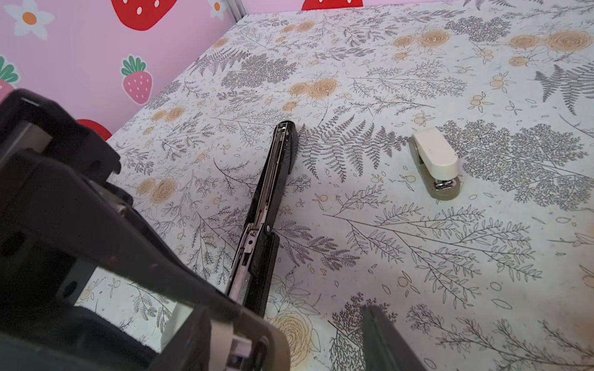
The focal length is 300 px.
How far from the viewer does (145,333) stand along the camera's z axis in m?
0.295

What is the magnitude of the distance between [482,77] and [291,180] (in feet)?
0.829

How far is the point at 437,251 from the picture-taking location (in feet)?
0.839

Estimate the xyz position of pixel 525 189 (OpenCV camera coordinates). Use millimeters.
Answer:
(192, 2, 263)

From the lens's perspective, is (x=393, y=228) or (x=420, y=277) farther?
(x=393, y=228)

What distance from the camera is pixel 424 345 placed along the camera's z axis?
8.76 inches

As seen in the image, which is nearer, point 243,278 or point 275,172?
point 243,278

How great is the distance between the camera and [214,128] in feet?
1.535

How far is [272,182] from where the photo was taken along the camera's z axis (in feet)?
1.059

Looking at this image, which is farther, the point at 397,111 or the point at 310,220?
the point at 397,111

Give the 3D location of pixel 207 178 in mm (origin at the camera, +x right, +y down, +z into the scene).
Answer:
(-121, -11, 400)

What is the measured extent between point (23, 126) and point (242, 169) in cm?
28.8

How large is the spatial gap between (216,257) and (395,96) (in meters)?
0.281

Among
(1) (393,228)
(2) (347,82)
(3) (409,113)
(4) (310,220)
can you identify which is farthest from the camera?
(2) (347,82)

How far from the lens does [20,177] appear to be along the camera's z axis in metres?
0.091

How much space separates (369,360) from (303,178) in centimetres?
26.2

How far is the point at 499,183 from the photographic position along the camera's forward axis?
0.272 m

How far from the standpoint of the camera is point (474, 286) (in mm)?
233

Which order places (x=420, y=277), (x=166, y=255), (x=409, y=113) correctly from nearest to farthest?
(x=166, y=255) < (x=420, y=277) < (x=409, y=113)

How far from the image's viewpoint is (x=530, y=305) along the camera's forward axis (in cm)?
21.7

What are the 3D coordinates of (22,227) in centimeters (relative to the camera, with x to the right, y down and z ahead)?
(-8.4, 1.2, 9.0)

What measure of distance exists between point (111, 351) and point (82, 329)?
0.054 feet

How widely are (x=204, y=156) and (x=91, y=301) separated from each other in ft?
0.673
